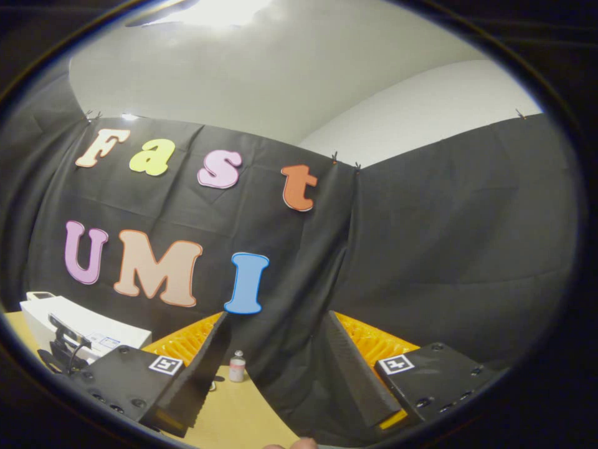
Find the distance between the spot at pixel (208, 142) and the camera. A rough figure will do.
92cm
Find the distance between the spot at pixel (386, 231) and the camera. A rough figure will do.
87cm
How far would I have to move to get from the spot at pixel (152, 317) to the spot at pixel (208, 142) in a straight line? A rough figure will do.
102cm
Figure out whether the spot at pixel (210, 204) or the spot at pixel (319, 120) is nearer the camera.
the spot at pixel (210, 204)
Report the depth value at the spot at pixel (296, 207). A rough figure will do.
99cm
